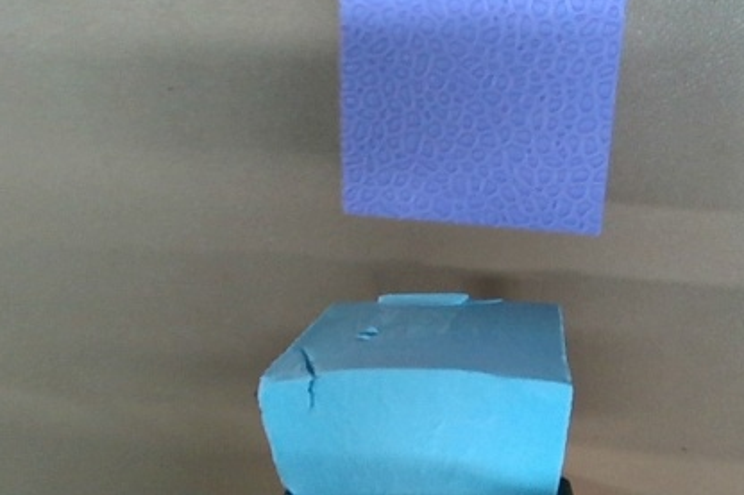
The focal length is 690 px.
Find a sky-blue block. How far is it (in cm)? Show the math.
Location: (419, 410)
Opposite edges: (277, 466), (559, 474)
Size in the image = √((559 - 277)² + (474 - 466)²) = 282 px
True size ≈ 5.5 cm
Distance from the camera = focal length · true size / size in the image = 690 · 5.5 / 282 = 13.5 cm
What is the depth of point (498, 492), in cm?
13.4
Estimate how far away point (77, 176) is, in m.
0.239
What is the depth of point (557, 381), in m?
0.128
